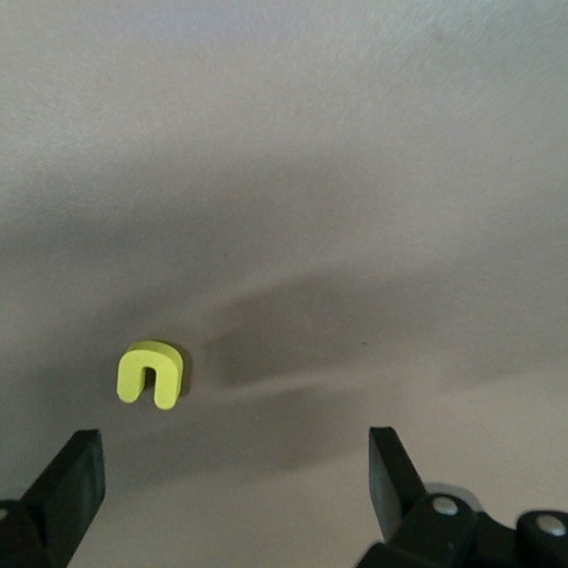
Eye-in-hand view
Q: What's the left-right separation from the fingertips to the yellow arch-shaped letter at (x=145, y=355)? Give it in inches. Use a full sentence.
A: Centering the tool tip on the yellow arch-shaped letter at (x=145, y=355) calls for a sideways translation of 1.4 in left.
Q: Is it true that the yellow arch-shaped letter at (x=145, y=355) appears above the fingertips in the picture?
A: Yes.
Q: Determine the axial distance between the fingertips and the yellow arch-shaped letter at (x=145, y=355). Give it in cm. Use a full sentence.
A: Projected onto the approach axis, the distance from the fingertips to the yellow arch-shaped letter at (x=145, y=355) comes to 3.0 cm.
